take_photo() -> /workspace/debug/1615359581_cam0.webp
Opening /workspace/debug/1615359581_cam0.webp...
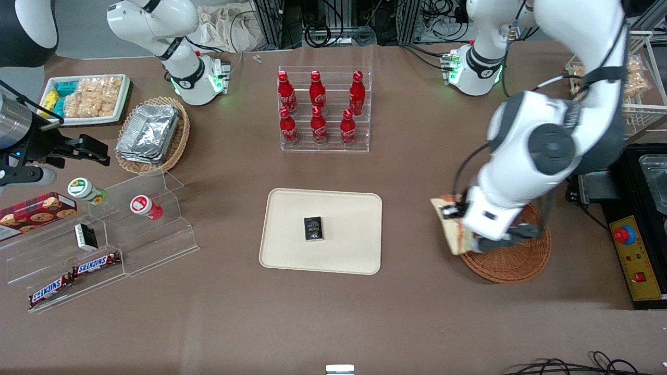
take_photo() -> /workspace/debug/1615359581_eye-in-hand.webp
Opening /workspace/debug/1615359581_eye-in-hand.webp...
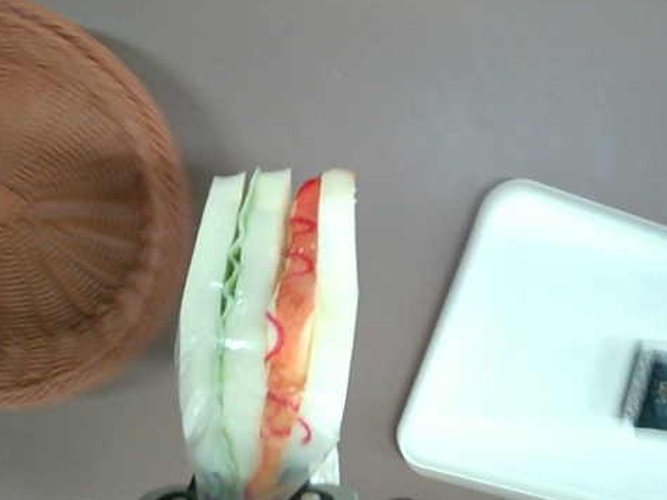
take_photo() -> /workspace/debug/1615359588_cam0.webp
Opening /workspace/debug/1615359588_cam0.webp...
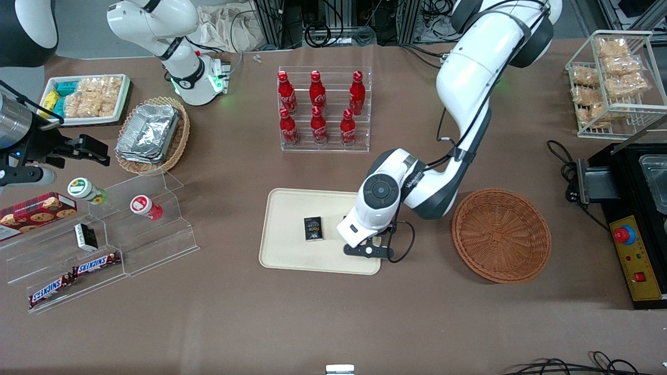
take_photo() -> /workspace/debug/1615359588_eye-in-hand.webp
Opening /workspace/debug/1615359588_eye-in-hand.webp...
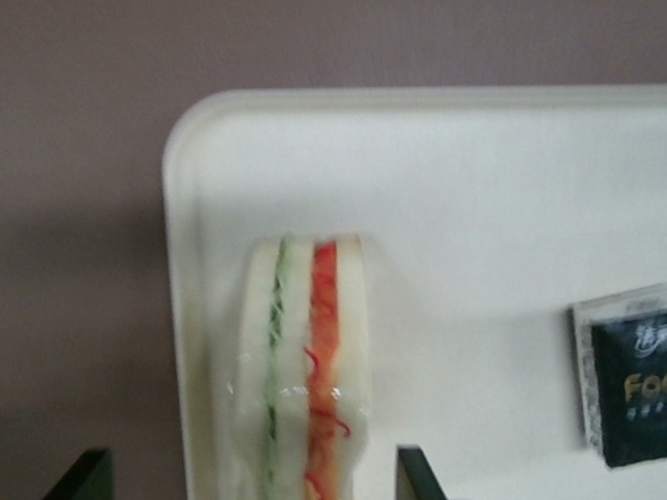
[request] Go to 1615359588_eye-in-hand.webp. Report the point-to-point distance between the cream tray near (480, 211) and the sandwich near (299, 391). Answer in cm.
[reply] ~11.9 cm
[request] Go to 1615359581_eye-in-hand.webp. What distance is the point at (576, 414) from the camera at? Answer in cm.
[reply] ~48.7 cm
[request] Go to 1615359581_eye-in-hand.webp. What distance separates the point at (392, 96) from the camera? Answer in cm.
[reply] ~42.5 cm
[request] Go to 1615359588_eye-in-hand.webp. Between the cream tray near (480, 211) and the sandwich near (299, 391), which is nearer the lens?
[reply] the sandwich
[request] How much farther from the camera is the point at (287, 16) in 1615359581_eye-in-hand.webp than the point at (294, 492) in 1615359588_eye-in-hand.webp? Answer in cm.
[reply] 22.4 cm
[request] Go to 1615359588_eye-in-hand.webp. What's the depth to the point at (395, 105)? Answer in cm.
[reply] ~24.2 cm
